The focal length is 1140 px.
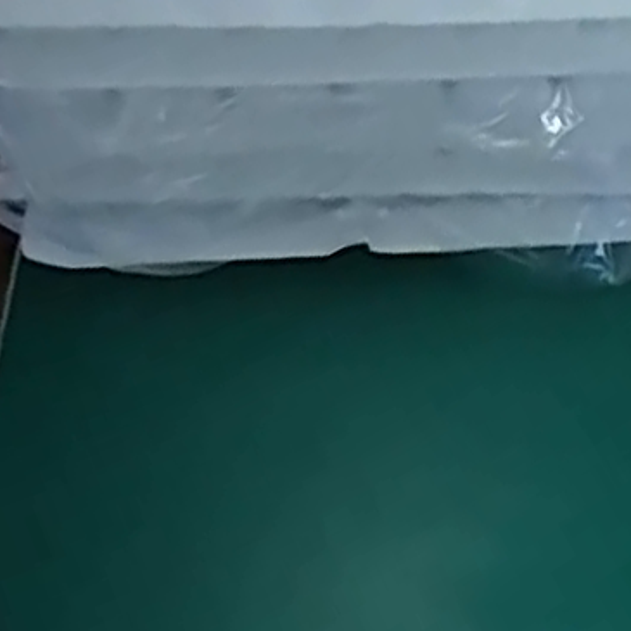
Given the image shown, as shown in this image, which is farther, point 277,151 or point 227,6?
point 277,151

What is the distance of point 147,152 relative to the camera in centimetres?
43.7

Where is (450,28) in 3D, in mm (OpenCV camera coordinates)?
(46, -99, 383)

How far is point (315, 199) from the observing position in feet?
1.493

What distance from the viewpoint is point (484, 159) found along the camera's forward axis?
44.1cm

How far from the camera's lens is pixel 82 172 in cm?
45.2

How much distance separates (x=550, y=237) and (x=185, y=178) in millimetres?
148

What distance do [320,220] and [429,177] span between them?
4.8 cm

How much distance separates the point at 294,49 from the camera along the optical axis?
39.7 cm

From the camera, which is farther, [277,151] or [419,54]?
[277,151]

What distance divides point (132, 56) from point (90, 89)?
2.3cm

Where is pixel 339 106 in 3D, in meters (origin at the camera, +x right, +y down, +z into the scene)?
(0.009, -0.077, 0.418)

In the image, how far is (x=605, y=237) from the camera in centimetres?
45.8

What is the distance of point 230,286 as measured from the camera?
48.5 cm

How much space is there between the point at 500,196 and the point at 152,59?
0.147 meters

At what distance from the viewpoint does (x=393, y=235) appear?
0.469 metres

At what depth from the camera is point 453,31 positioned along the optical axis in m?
0.384

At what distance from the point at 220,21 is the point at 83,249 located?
0.131m

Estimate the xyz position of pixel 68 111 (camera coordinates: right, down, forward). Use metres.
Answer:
(-0.090, -0.075, 0.426)

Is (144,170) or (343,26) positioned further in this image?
(144,170)

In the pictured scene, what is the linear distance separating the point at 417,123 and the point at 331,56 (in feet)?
0.156
